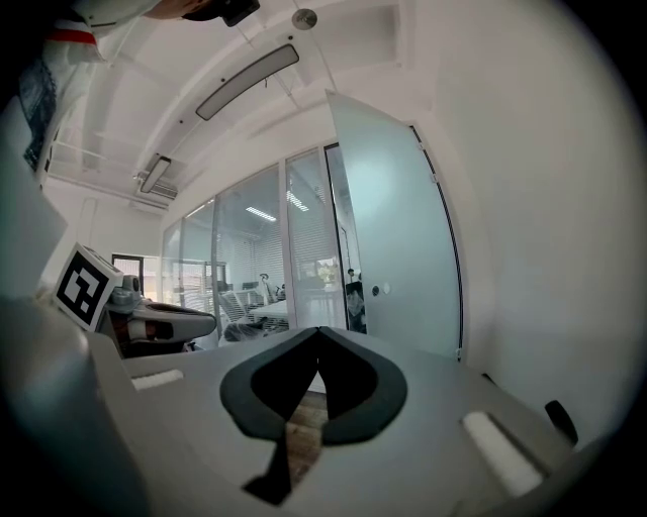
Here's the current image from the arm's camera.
Estimate the camera's range to the spot at pixel (208, 245). Round it.
=> 6 feet
Quick one: depth of the spot at pixel (295, 140)? Round it.
=> 5 feet
Let me know whether the spot at pixel (328, 150) is farther from the camera than 3 feet.
=> yes
What's the depth of the spot at pixel (256, 169) in this frame? Round it.
=> 5 feet
